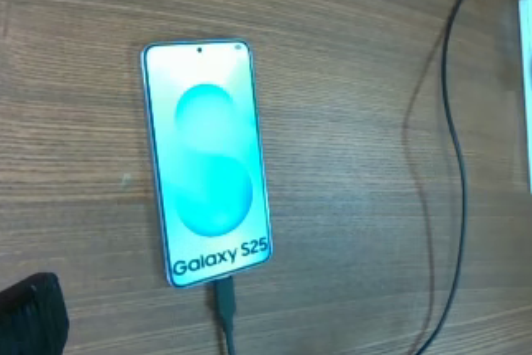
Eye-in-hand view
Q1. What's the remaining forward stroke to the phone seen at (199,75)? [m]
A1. Around 0.233 m to go.

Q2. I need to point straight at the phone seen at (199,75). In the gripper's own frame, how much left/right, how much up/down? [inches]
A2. You'd move 3.1 in left and 2.0 in down.

